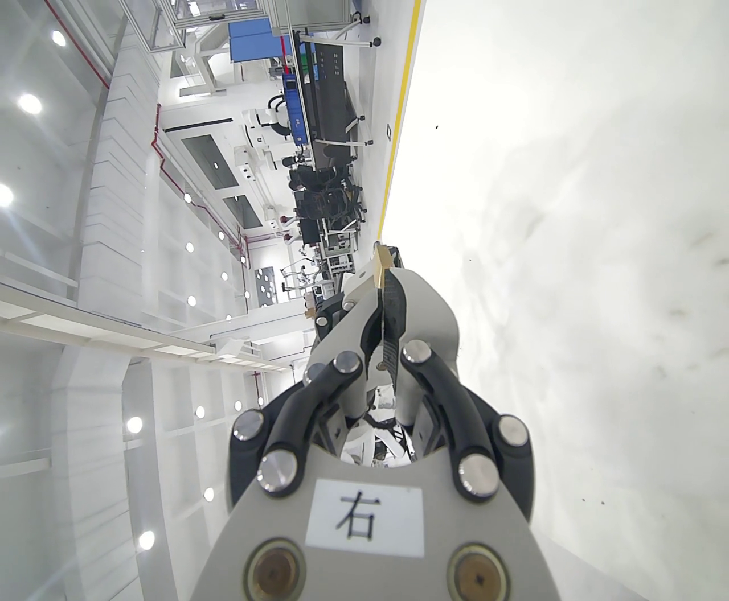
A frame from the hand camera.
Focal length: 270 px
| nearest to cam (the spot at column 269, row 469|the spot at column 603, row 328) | The spot at column 269, row 469 |
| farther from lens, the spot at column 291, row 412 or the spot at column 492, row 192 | The spot at column 492, row 192 |
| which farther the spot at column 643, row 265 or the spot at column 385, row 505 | The spot at column 643, row 265 |
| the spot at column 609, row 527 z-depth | 20.1 cm |
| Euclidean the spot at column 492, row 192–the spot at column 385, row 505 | 28.8 cm |
